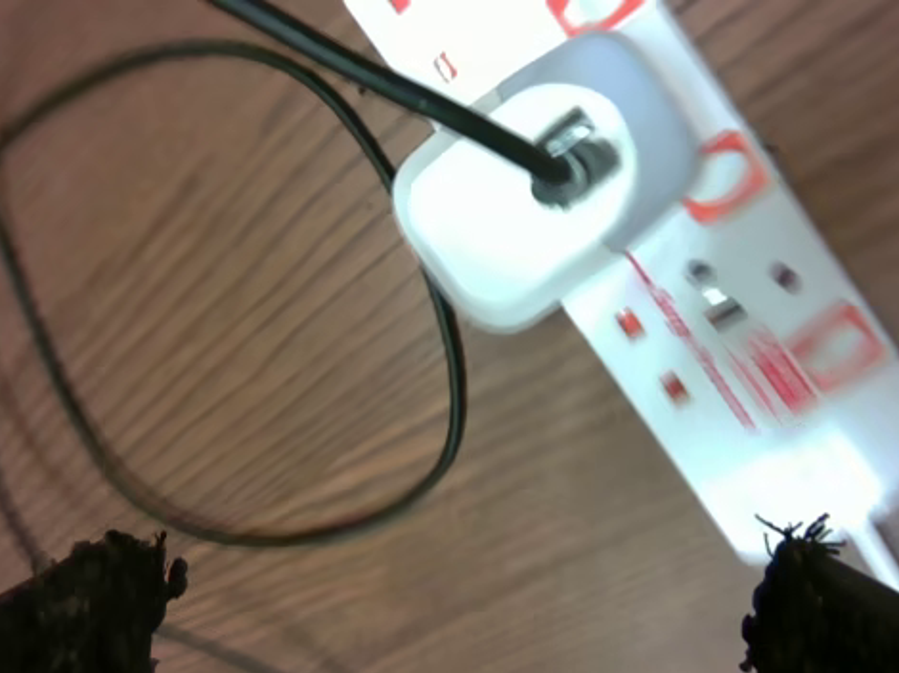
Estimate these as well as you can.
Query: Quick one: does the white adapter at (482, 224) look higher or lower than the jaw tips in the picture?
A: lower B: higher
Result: B: higher
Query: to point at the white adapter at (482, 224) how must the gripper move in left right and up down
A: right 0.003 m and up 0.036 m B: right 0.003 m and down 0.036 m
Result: A: right 0.003 m and up 0.036 m
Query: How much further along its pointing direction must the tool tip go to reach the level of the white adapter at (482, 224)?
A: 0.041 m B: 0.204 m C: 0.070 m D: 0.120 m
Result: C: 0.070 m
